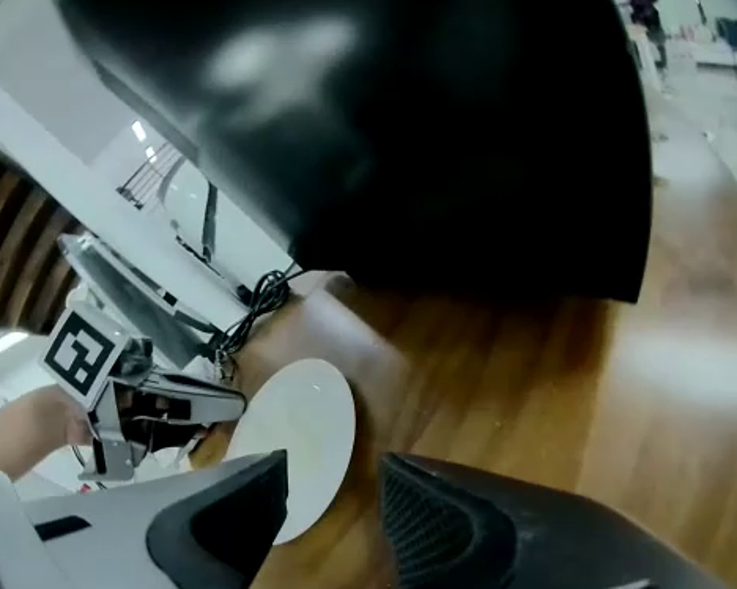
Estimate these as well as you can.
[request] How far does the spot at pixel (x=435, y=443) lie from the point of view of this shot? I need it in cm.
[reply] 14.2 centimetres.
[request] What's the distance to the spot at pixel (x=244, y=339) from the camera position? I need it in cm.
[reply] 43.2 centimetres.
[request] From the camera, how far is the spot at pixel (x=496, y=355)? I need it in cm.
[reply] 16.4 centimetres.
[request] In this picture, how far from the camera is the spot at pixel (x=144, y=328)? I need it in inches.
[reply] 29.6 inches.
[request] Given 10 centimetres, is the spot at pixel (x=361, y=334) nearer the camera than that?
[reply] Nope.
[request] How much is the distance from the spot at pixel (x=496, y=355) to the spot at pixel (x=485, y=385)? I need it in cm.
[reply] 2.4 centimetres.
